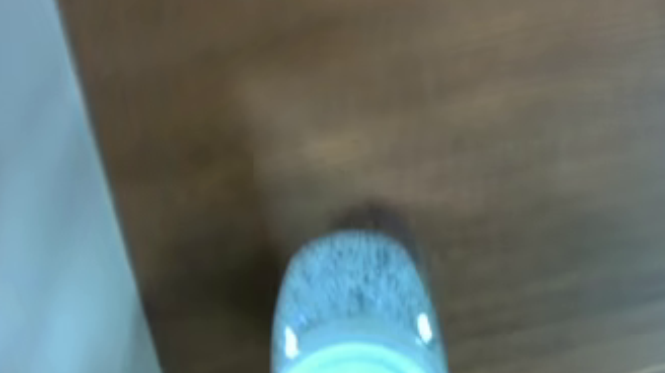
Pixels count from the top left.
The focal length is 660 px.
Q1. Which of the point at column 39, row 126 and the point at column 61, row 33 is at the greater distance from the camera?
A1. The point at column 61, row 33.

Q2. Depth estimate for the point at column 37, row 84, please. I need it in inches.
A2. 9.7 inches.

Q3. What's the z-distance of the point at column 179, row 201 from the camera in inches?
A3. 10.9 inches.

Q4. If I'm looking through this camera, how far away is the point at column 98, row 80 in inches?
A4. 10.9 inches.

